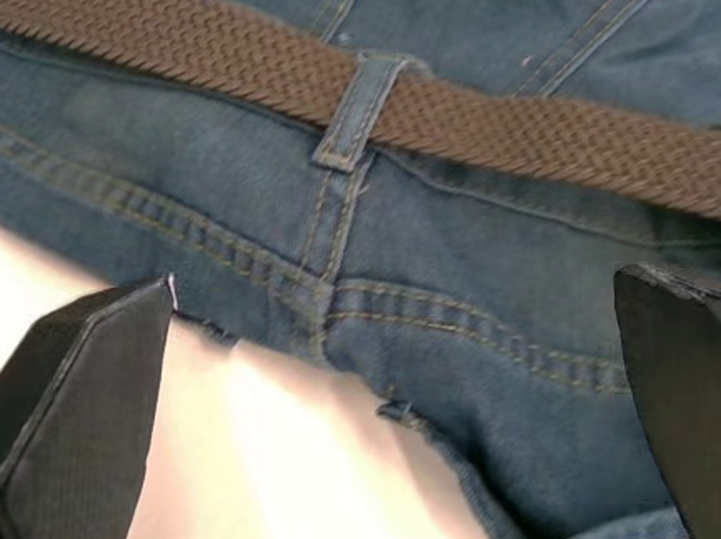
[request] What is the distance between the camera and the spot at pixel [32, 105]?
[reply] 19.1 centimetres
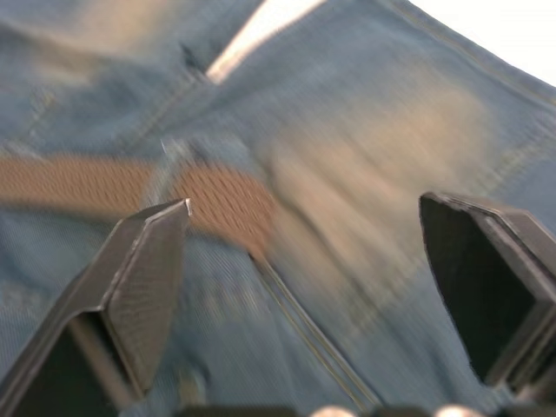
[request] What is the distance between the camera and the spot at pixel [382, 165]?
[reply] 21.2 centimetres
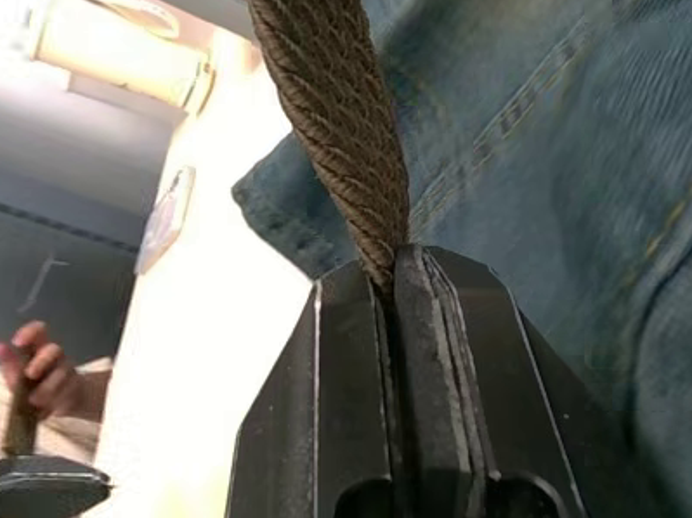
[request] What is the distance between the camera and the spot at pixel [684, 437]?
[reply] 7.5 centimetres
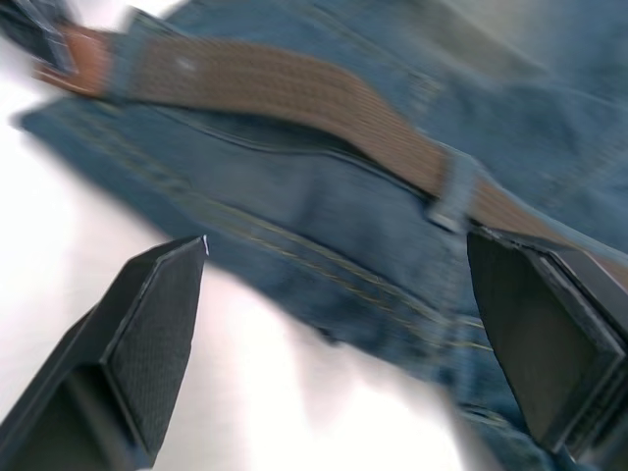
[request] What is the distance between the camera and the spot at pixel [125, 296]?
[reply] 6.6 centimetres
